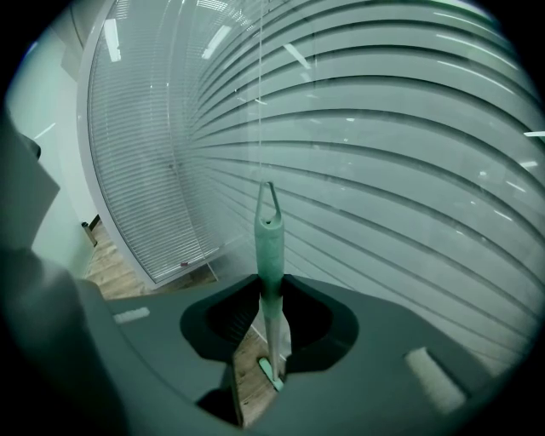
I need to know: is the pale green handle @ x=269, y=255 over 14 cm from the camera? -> no
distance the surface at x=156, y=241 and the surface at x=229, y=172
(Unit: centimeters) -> 75.5 cm
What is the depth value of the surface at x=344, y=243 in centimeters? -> 9.6 cm
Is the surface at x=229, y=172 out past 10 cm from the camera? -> yes
